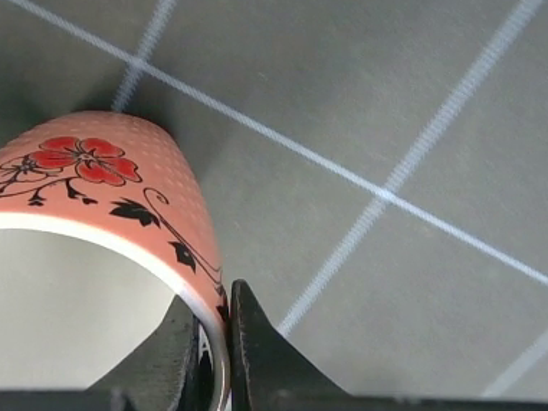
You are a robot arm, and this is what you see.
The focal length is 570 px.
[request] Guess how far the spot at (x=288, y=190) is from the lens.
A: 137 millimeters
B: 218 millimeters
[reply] B
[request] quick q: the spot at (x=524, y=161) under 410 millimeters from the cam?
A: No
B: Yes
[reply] B
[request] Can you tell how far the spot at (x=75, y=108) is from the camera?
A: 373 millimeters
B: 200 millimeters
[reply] B
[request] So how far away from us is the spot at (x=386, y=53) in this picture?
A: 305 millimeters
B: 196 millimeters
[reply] B
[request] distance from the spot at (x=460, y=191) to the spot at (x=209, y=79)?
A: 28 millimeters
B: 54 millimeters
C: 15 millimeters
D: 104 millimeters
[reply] D
